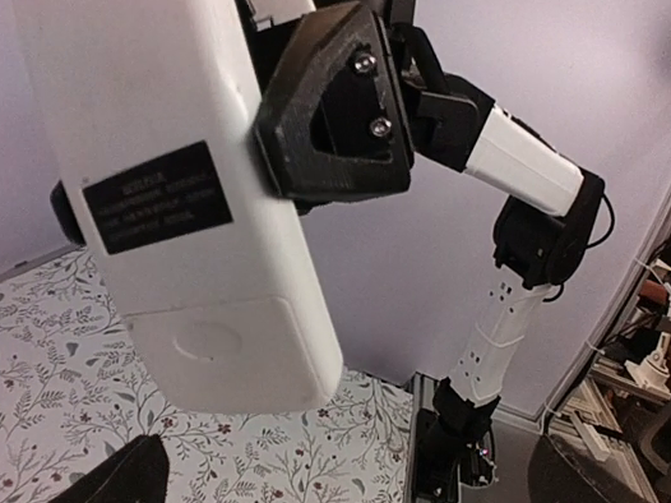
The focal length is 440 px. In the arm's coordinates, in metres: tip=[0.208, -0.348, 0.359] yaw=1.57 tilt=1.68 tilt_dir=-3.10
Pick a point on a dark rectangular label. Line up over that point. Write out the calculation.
Dark rectangular label: at (167, 198)
Going straight down, the gripper lands: below the image
Gap right in the image ≈ -0.058 m
Gap up in the image ≈ 0.013 m
Image right, in the arm's axes = (cos(yaw), sin(yaw)) = (cos(1.57), sin(1.57)) = (0.001, 1.000)
Image up, in the arm's axes = (-sin(yaw), cos(yaw)) = (-1.000, 0.001)
Move = gap right × image right + gap up × image up = -0.058 × (0.001, 1.000) + 0.013 × (-1.000, 0.001) = (-0.013, -0.058) m
Target = tip + move = (0.208, -0.348) + (-0.013, -0.058) = (0.195, -0.406) m
Length of the move = √((-0.013)² + (-0.058)²) = 0.059 m
Lined up already (within 0.02 m)? 0.059 ≥ 0.02, so no
